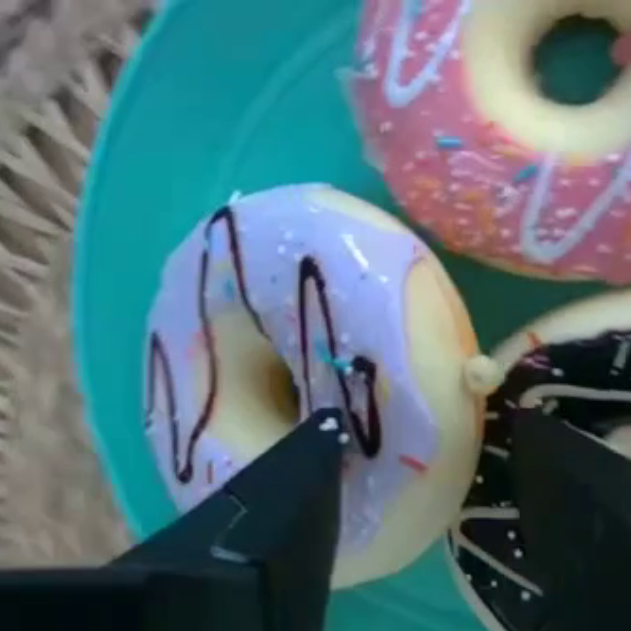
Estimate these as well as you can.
Gripper aimed at the green plate at (138, 246), within 3.1 cm?

No.

how far away is the green plate at (138, 246) from the camera in this shot
I need it in centimetres.

13.7 cm.

